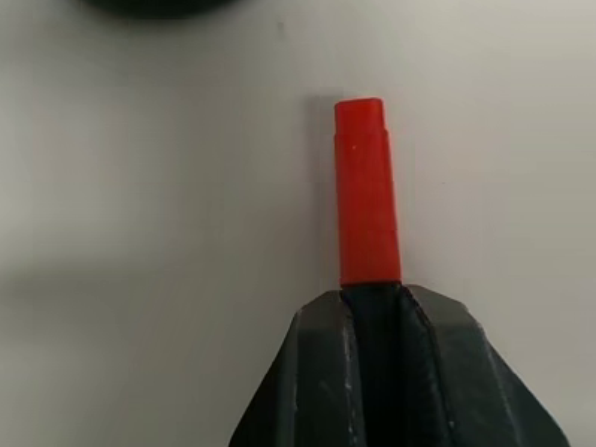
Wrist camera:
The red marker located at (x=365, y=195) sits 103 millimeters from the camera.
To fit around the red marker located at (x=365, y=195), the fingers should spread 10 millimeters.
